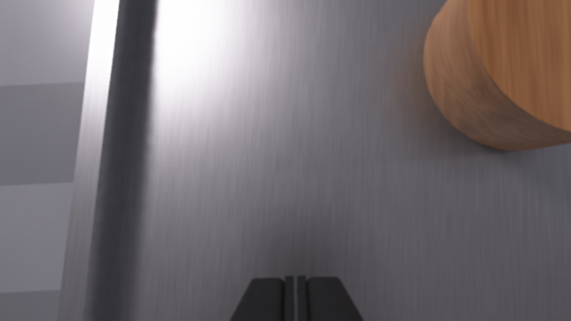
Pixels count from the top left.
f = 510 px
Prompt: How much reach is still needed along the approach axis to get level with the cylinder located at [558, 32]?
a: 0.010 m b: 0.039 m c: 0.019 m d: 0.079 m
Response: b

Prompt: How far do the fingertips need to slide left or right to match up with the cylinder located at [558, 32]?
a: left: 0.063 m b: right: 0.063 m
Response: b

